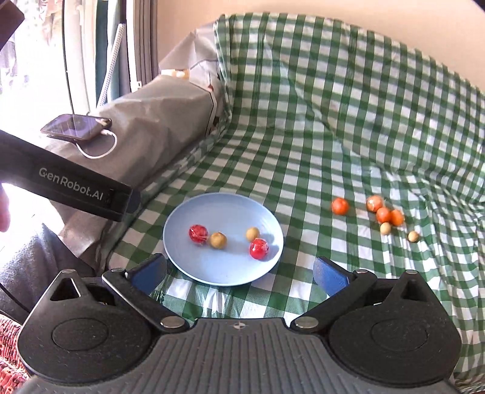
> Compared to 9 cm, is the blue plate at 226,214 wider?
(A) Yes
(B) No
A
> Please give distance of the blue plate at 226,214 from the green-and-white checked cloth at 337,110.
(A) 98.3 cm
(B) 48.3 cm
B
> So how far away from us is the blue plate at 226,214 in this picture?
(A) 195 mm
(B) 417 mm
B
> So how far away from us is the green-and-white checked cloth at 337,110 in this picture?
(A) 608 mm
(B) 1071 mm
A
